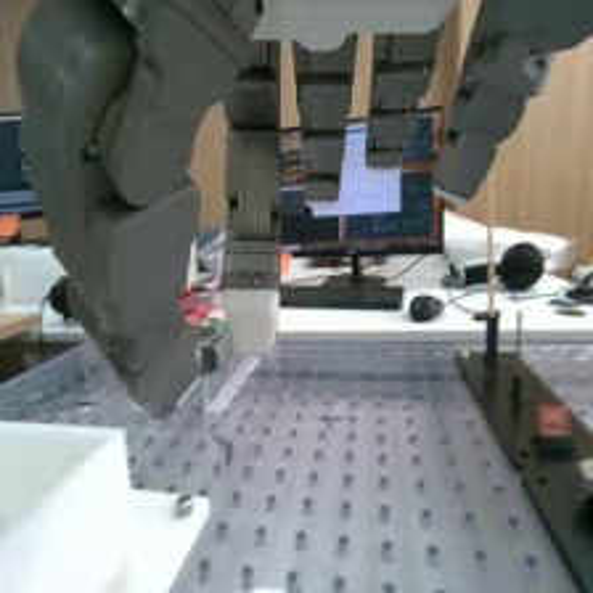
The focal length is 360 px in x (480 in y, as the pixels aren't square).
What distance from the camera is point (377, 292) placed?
3.279ft

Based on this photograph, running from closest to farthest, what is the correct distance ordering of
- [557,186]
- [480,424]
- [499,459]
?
1. [499,459]
2. [480,424]
3. [557,186]

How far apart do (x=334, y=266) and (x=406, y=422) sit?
115.5cm

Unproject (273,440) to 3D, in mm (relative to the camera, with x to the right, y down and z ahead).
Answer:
(-22, 92, 303)

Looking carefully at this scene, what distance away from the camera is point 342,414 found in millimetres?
335

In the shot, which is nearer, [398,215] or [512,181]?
[398,215]

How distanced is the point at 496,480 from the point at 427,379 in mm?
146

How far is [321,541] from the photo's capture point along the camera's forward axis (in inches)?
8.18

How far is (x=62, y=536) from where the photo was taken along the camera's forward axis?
15.5 cm

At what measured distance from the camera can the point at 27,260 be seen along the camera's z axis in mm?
1190

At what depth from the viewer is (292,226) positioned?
119.6 cm

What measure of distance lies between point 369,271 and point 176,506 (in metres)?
1.13

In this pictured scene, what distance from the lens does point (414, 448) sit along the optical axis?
0.28 m

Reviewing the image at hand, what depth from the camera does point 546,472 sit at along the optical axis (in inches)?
9.26

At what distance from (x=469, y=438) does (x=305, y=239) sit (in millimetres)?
928

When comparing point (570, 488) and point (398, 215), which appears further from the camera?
point (398, 215)

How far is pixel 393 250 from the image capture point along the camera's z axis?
1096 millimetres

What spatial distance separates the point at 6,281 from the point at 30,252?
4.17 inches

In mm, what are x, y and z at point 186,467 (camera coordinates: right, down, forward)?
(-87, 99, 277)

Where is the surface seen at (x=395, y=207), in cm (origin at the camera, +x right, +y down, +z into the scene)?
(28.6, -19.8, 109.0)

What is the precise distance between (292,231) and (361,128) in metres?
0.32

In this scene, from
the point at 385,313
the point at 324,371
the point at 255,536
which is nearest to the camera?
the point at 255,536

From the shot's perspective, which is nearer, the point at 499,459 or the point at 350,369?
the point at 499,459
